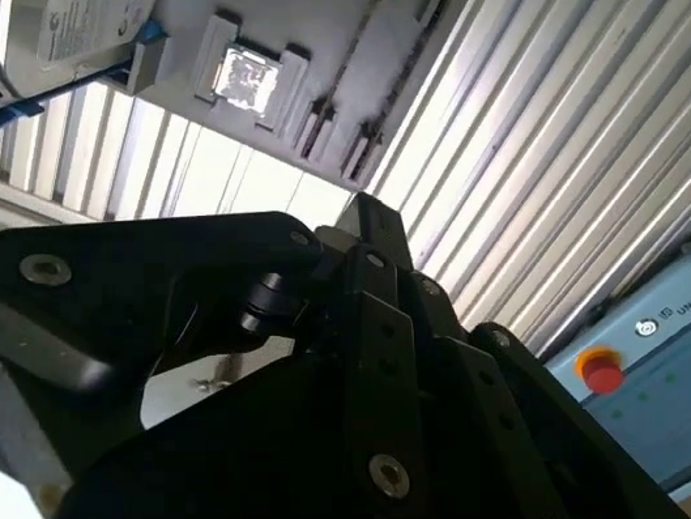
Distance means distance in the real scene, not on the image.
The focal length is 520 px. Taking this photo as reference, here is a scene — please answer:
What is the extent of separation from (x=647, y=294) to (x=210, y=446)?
0.41m

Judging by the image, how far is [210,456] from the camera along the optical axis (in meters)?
0.07

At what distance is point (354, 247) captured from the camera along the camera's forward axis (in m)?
0.12

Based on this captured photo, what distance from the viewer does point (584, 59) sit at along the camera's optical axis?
327mm

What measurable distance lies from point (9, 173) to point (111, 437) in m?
0.40

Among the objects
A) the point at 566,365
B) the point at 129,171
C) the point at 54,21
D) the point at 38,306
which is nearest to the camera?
the point at 38,306

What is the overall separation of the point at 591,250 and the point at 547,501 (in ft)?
1.22

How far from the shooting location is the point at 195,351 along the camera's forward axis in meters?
0.10

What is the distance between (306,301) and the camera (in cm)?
11.1

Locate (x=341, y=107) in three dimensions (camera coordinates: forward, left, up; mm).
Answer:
(339, 3, 100)

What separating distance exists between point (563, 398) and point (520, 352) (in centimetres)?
1.5

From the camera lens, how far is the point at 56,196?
395mm

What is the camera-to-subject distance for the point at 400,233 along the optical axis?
5.88 inches

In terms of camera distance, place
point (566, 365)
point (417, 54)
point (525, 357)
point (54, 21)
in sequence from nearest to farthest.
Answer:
point (525, 357)
point (54, 21)
point (417, 54)
point (566, 365)

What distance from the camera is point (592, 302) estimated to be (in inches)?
16.75

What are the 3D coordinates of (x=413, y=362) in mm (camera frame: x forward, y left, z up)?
(88, -12, -17)

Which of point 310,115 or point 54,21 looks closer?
point 54,21

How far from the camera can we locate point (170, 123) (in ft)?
1.18

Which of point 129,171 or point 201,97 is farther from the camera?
point 129,171

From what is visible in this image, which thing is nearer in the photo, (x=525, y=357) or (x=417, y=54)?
(x=525, y=357)

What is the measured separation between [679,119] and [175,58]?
34.0 cm

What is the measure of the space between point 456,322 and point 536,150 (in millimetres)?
281

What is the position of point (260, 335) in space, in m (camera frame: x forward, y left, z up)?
(0.106, 0.017, -0.015)
